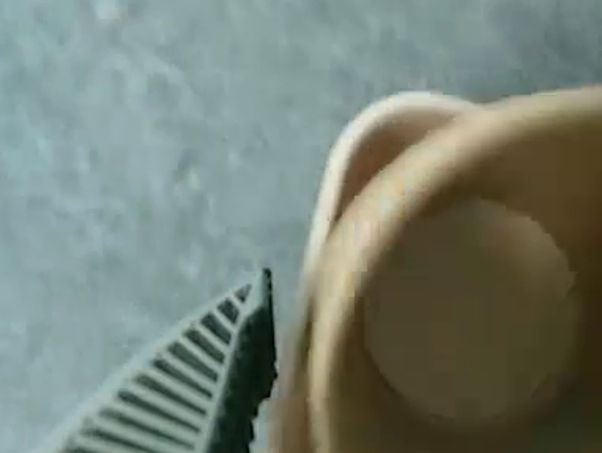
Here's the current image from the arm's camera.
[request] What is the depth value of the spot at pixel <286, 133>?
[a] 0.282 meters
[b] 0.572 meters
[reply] [a]
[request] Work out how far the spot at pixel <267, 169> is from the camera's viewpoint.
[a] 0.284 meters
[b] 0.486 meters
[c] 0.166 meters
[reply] [a]
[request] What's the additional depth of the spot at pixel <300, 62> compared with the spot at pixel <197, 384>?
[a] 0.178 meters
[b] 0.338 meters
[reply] [a]
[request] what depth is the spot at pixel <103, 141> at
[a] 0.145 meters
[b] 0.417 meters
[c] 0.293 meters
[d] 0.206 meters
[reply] [c]
